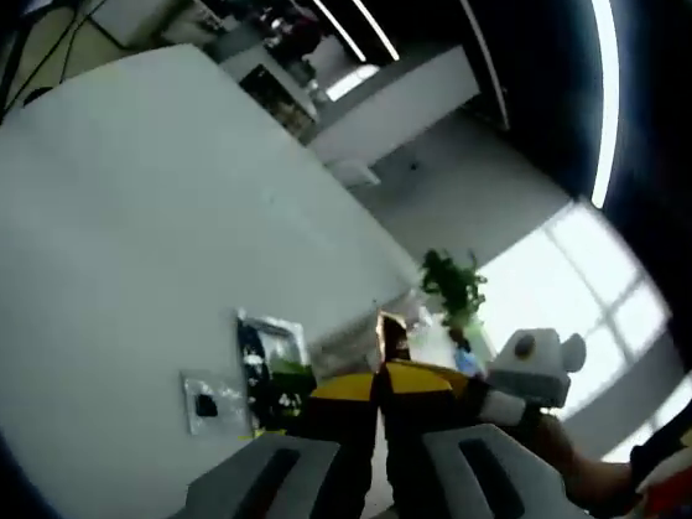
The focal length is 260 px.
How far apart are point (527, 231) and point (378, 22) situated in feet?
13.998

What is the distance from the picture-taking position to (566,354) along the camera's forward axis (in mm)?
158

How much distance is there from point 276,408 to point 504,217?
2.957 m

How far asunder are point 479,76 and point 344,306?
3859 mm

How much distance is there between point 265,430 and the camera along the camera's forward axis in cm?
22.7

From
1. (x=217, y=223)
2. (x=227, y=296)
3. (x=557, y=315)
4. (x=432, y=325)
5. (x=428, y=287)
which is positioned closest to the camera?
(x=227, y=296)

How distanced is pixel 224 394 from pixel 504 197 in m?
3.158

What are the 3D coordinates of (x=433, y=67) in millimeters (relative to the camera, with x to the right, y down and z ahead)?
(947, -2124, 2229)

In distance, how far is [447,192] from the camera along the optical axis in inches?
118.54

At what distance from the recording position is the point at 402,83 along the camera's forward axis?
2359 mm

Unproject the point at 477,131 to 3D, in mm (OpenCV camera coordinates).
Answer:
(1862, -1816, 3105)

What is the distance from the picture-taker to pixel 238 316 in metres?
0.298

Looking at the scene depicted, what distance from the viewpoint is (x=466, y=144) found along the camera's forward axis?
3.126m

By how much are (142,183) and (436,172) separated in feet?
11.318

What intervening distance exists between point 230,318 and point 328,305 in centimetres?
24.2

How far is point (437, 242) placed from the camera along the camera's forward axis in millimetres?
2855

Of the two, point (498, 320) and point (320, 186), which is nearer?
point (320, 186)

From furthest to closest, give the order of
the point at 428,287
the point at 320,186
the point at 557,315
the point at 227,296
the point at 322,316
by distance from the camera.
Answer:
the point at 557,315, the point at 428,287, the point at 320,186, the point at 322,316, the point at 227,296

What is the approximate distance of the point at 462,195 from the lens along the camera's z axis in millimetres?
2881

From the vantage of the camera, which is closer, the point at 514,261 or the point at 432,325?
the point at 432,325

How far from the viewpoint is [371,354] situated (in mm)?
326

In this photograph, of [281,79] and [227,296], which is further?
[281,79]

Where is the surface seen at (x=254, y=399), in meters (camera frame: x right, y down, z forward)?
(-0.100, 0.151, 0.243)
